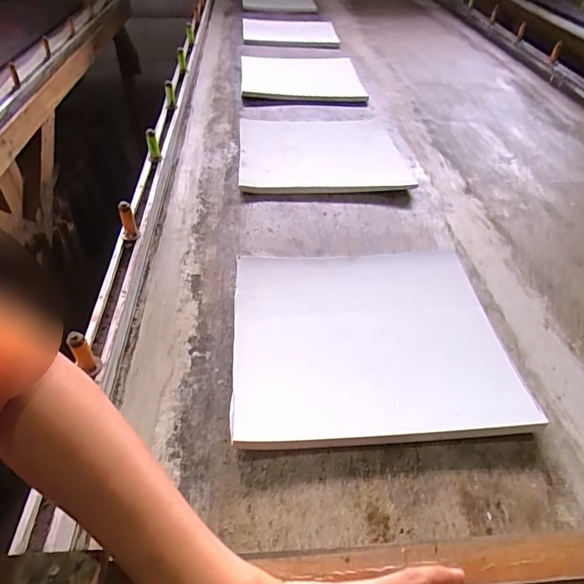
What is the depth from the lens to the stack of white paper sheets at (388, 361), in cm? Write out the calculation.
Edge pixels: (229, 429), (547, 419)
Physical span parallel to the image plane ~ 32.7 cm
Span in the image = sqrt((547 - 229)**2 + (429 - 419)**2) = 318 px
Focal length ~ 430 px
Distance = focal length * physical span / span in the image = 430 * 32.7 / 318 = 44.2 cm
